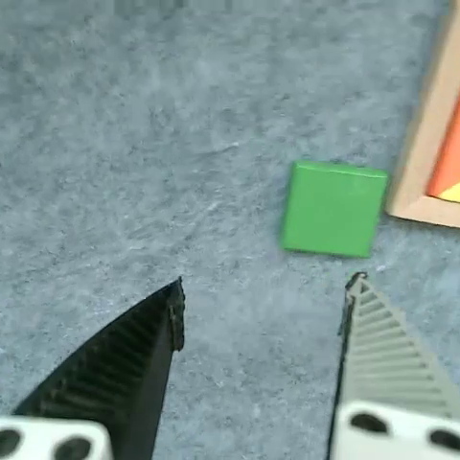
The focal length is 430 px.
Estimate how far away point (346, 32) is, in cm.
15.2
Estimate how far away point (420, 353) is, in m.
0.093
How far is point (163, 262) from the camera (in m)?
0.189
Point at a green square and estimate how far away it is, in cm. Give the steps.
Pixel: (333, 210)
Opposite edges: (287, 201), (378, 217)
Size in pixels = √((378 − 287)² + (217 − 201)²) = 92 px
Physical size ≈ 3.5 cm
Distance = focal length × physical size / size in pixels = 430 × 3.5 / 92 = 16.4 cm
